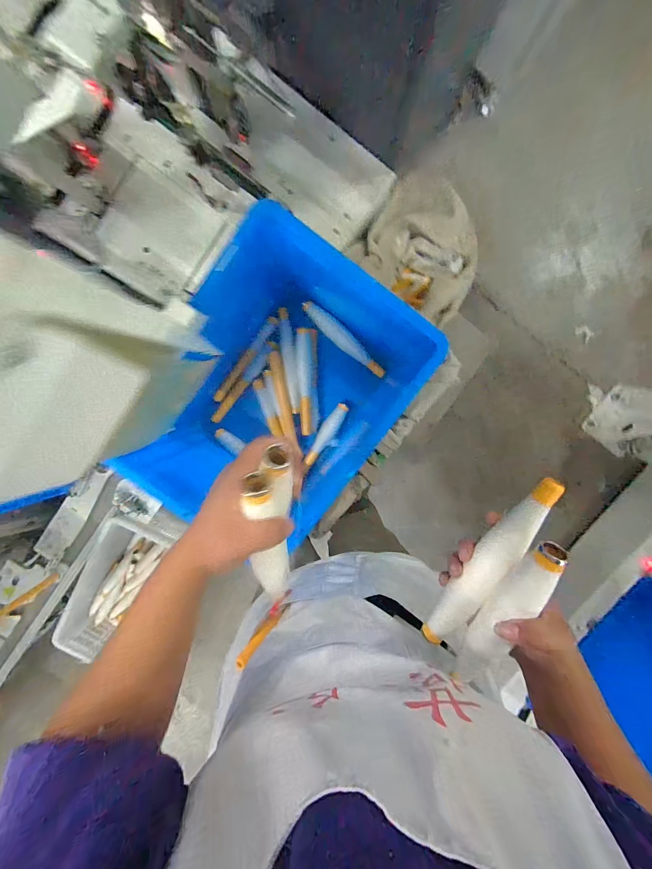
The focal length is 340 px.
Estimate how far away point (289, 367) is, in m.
0.656
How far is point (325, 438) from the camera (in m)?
0.689
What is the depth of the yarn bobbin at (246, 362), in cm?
68.2
